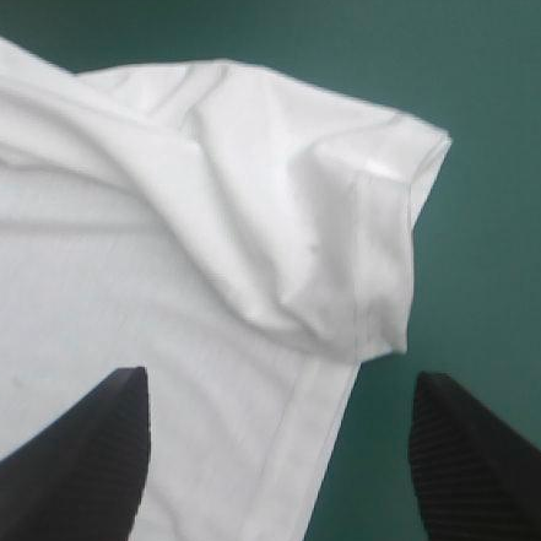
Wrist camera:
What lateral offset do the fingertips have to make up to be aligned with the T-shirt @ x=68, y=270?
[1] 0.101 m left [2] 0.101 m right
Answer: 1
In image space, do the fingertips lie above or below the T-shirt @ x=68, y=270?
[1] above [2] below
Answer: 2
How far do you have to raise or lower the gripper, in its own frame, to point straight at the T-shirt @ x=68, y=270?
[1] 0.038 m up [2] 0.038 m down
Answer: 2
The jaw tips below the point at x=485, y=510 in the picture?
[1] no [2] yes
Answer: 1
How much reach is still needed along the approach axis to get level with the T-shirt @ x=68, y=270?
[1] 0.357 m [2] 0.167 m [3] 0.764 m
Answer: 2
